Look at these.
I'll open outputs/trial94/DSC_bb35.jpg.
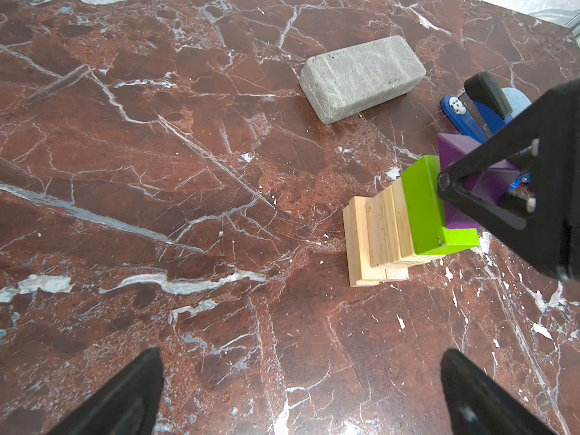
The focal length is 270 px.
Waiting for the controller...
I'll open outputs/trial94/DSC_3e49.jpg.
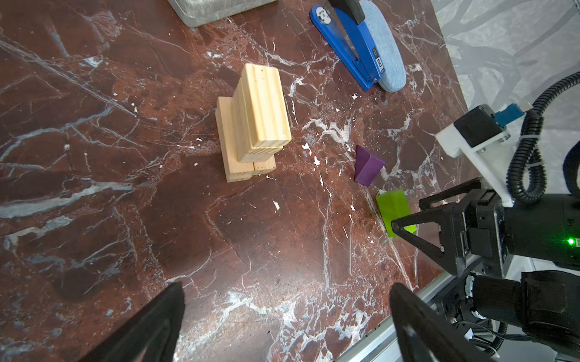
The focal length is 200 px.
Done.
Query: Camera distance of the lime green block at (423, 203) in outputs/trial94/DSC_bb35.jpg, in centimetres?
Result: 18.7 centimeters
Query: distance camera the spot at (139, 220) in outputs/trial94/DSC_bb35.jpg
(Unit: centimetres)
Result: 24.1 centimeters
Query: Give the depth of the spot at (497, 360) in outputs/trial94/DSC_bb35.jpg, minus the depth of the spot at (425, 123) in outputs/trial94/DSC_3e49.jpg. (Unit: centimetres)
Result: -14.2 centimeters
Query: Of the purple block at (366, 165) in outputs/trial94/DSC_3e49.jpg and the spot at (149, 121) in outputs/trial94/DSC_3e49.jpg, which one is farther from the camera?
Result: The purple block at (366, 165) in outputs/trial94/DSC_3e49.jpg
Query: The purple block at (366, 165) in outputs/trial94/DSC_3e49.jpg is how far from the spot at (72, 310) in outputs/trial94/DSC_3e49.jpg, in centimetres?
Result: 32.9 centimeters
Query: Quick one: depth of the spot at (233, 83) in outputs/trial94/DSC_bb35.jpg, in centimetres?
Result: 30.7 centimeters
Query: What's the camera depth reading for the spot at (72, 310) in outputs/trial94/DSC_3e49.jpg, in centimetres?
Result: 15.3 centimeters
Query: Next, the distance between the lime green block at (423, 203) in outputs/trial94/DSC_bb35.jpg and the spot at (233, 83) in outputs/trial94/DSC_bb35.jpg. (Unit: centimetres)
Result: 23.6 centimeters
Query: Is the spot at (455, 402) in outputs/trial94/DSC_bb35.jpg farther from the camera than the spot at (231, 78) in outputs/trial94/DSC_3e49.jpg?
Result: Nope
